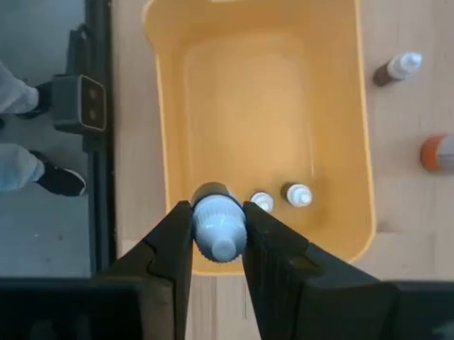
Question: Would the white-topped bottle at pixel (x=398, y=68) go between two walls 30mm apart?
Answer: Yep.

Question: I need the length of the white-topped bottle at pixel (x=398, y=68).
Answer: About 4.2cm.

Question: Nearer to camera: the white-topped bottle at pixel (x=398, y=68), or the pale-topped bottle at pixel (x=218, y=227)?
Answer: The pale-topped bottle.

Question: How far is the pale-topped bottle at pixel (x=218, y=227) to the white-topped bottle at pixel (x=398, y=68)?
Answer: About 22.7cm.

